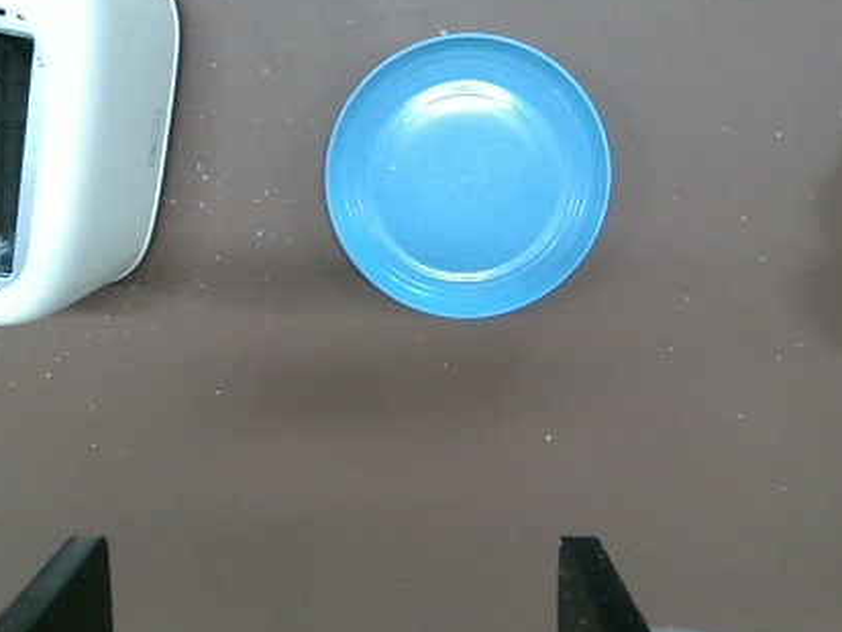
Quick one: gripper-relative move to the plate at (467, 162), all three components? Give it in cm.
right: 6.8 centimetres, up: 9.5 centimetres, forward: 40.9 centimetres
How much lateral travel brings the tool tip in line with the toaster at (1, 125)? Give it in cm.
left: 19.8 centimetres
Along the gripper's pointing direction, how far is the fingertip plane from the toaster at (1, 125)? Give it in cm.
27.1 centimetres
In the image, to point at the toaster at (1, 125), up or down for the end effector?
up
